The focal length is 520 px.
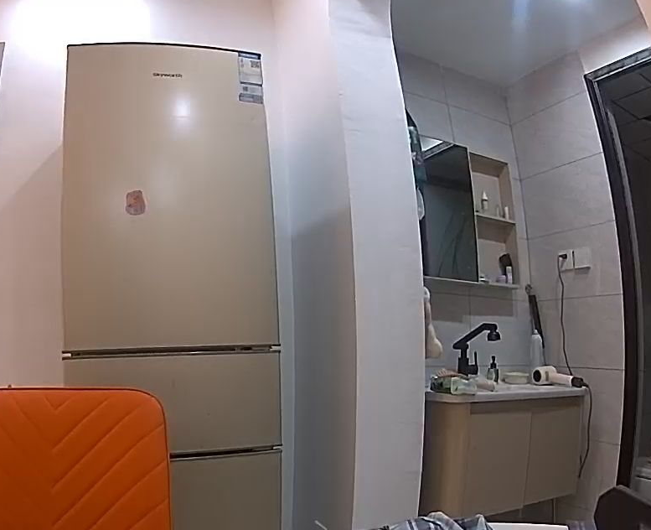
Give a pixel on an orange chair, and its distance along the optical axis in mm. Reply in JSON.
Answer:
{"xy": [61, 470], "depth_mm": 629}

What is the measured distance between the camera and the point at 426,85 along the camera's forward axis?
2.322 metres

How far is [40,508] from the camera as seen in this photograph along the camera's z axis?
600 mm

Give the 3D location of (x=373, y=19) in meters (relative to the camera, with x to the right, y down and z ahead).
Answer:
(0.212, -0.861, 1.667)

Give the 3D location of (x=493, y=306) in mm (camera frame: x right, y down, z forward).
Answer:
(764, 151, 2241)

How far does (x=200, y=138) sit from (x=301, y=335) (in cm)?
80.0

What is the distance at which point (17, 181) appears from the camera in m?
1.498

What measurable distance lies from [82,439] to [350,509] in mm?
952

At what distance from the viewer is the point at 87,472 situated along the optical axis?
0.633m

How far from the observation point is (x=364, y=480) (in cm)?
137.7

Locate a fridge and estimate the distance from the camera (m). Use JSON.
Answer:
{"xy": [170, 289], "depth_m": 1.154}

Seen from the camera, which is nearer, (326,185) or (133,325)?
(133,325)

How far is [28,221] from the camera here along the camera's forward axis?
4.899ft

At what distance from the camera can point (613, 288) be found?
1.938 m

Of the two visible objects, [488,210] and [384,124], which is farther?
[488,210]

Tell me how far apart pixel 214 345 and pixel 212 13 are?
1.470m

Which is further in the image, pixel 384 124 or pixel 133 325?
pixel 384 124

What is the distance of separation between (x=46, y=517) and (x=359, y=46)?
1596 mm

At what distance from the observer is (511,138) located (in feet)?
8.233
